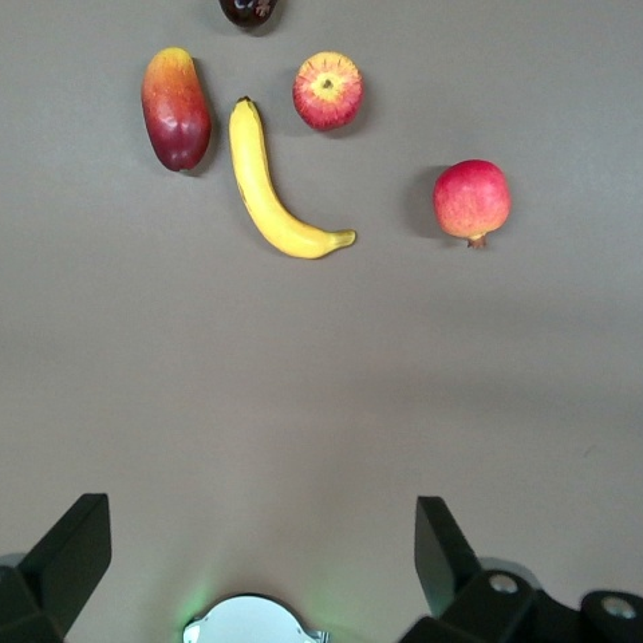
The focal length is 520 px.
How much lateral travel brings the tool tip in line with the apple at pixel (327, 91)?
right: 1.6 in
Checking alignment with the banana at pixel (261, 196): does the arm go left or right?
left
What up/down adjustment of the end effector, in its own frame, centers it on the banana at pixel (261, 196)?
up: 6.5 in
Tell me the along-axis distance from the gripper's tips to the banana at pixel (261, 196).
15.8 in
